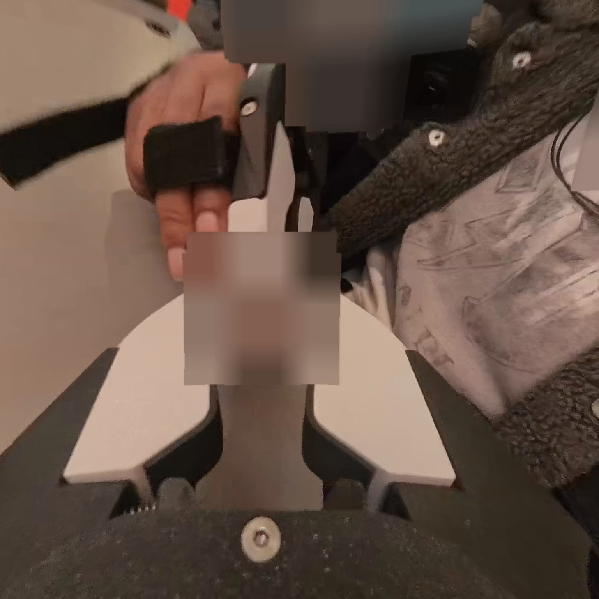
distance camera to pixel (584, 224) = 9.2 in
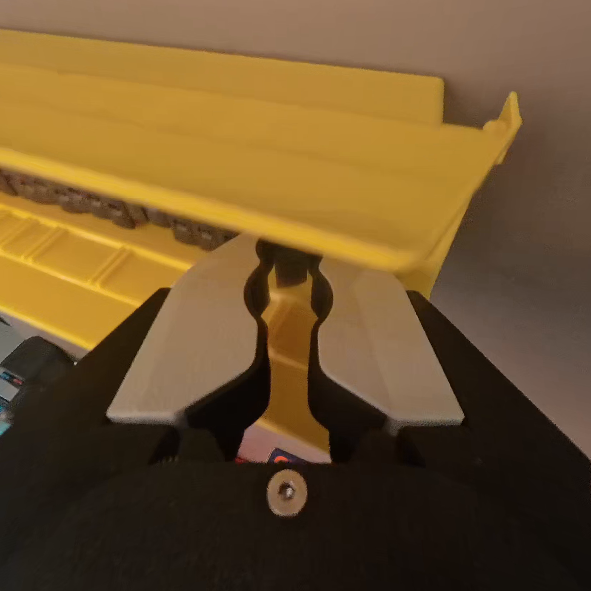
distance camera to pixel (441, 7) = 3.8 in
